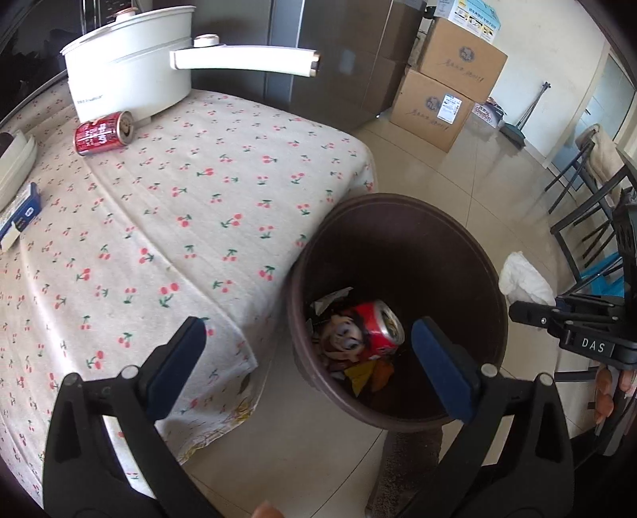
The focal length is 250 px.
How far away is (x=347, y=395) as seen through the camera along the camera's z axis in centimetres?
15.7

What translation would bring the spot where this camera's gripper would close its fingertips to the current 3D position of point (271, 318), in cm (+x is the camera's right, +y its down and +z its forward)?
(-3.0, 2.1, 6.6)

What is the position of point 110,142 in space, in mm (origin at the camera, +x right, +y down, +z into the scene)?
(-252, -138, 213)

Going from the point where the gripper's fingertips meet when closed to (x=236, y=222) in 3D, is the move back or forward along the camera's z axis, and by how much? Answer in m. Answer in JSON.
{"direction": "forward", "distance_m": 0.058}

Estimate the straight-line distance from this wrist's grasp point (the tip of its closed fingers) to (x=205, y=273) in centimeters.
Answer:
7.8

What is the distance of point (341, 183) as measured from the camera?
236 mm

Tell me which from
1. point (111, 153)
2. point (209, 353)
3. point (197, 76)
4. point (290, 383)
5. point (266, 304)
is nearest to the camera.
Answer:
point (209, 353)

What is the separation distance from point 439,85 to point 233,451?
1326 millimetres

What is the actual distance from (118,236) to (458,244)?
1.245 feet

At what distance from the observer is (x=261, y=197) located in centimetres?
20.8

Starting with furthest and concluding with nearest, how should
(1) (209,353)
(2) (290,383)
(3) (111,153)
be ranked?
(2) (290,383) > (3) (111,153) > (1) (209,353)

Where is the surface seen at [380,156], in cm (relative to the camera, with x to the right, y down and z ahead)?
(26.1, -33.9, 80.8)

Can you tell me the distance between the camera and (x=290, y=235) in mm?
188

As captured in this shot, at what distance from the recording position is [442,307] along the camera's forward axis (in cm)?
32.7

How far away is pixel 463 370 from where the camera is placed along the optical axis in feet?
0.207

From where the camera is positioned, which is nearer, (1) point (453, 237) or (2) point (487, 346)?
(2) point (487, 346)

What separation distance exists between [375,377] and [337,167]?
347mm

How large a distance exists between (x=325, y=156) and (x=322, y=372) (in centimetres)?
21.2

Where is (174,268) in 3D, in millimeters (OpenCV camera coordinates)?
(-96, 12, 157)

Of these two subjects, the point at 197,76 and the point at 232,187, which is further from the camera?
the point at 197,76

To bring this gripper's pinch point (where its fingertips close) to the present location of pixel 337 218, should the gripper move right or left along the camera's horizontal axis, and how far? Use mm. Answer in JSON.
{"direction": "right", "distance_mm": 30}

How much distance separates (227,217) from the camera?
190 mm

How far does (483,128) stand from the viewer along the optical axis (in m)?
1.460

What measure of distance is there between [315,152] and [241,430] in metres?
0.458

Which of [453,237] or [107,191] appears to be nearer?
[107,191]

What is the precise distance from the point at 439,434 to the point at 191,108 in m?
0.729

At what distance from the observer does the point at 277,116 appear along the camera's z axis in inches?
11.88
